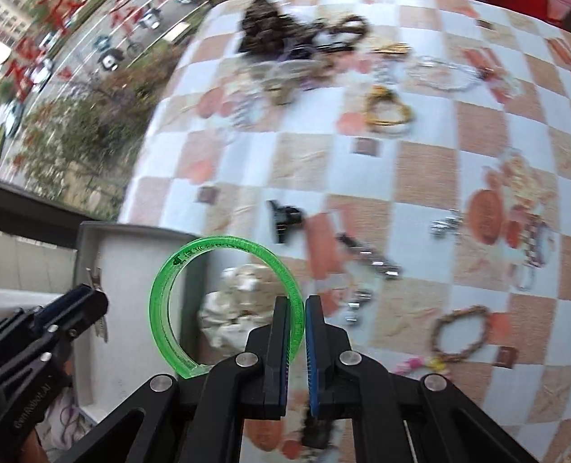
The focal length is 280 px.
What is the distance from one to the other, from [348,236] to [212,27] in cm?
44.2

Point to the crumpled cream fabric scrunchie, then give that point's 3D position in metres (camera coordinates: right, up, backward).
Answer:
(239, 307), at (-0.043, -0.070, -0.249)

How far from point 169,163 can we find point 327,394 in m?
0.338

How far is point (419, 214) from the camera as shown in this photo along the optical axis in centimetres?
23.3

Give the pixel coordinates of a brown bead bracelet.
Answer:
(461, 332)

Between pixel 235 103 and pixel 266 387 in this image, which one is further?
pixel 235 103

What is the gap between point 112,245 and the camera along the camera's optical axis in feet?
1.083

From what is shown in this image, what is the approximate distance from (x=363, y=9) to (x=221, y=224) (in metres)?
0.377

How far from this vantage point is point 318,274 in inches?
9.82

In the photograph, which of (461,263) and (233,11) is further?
(233,11)

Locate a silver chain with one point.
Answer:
[443, 72]

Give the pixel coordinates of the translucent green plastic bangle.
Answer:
[217,302]

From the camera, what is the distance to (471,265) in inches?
8.17

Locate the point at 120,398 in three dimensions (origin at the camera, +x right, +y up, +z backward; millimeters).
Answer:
(-231, -229, -282)

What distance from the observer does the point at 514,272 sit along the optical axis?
19.0cm

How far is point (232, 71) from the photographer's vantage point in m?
0.339

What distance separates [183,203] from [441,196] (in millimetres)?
278

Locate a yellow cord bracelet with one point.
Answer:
(388, 111)

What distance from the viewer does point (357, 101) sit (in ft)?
0.904

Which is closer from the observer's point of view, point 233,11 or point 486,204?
point 486,204

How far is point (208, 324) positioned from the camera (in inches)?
10.09

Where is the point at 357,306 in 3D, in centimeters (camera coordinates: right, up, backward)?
(6.3, -6.6, -23.3)
